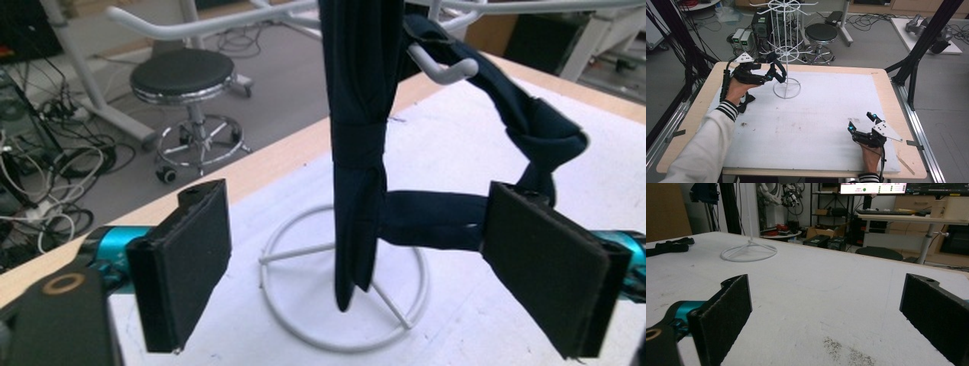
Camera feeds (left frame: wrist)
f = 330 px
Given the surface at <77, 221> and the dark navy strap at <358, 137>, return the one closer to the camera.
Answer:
The dark navy strap at <358, 137>
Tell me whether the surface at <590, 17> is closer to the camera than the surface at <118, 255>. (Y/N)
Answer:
N
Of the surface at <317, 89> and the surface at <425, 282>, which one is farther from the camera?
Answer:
The surface at <317, 89>
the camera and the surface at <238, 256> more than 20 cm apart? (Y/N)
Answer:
Y
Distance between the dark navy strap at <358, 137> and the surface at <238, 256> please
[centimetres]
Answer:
20.8 cm
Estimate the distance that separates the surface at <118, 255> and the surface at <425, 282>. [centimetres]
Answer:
23.5 cm
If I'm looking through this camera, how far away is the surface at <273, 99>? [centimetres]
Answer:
170.3 cm
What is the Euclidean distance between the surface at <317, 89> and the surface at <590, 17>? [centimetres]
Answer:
134.5 cm
